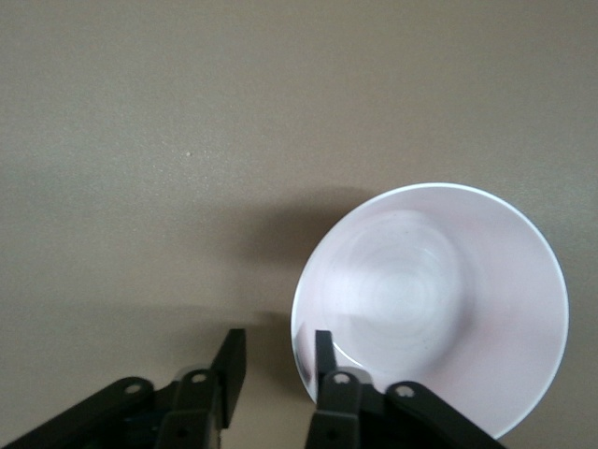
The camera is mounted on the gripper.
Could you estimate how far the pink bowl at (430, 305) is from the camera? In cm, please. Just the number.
19.2
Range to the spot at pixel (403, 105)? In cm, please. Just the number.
18.9
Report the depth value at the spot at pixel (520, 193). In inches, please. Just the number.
7.7
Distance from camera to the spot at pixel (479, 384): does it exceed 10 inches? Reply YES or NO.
NO.
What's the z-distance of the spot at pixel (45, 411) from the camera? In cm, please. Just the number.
18.6
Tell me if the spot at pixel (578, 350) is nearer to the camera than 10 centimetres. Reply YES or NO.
NO.
